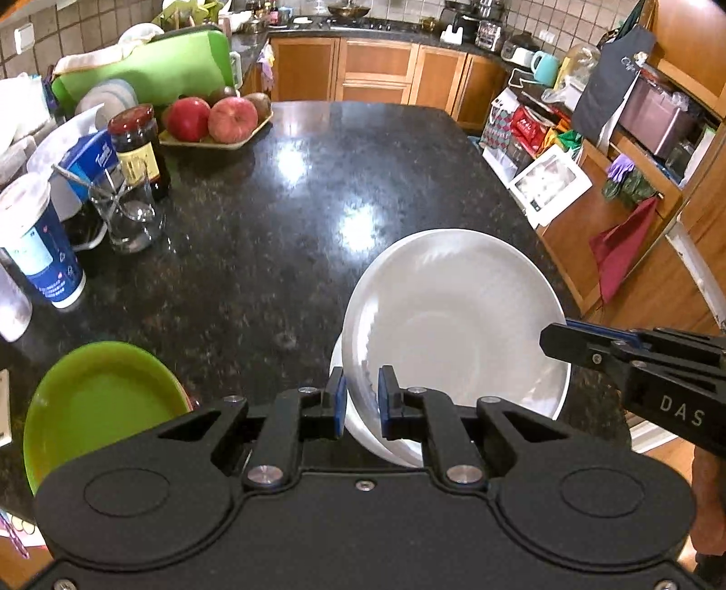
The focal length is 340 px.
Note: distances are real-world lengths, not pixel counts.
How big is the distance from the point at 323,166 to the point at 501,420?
1.496 feet

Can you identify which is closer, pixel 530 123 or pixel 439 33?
pixel 530 123

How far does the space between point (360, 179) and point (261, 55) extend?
169.5 cm

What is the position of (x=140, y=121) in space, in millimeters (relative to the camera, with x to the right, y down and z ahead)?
(-276, -212, 302)

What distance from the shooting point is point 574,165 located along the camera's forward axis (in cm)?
132.0

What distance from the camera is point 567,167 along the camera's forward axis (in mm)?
1358

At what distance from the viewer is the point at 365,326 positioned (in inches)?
6.18

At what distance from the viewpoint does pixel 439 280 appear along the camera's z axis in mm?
184

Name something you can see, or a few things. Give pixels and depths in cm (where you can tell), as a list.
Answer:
- green plastic bowl (100,404): 22.0 cm
- large white round plate (454,326): 19.6 cm
- lidded paper cup (39,240)
- dark speckled stone counter (282,236): 37.3 cm

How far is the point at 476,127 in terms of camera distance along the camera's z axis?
8.826 feet

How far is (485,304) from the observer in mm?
190

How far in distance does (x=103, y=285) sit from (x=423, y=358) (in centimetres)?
35.9

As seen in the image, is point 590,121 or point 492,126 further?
point 492,126

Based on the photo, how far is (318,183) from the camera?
43.9cm

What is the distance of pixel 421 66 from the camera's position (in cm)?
216.9

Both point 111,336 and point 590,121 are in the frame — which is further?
point 590,121

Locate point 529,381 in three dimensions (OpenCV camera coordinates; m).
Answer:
(0.094, 0.050, 0.177)

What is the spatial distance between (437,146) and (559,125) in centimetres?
157.5
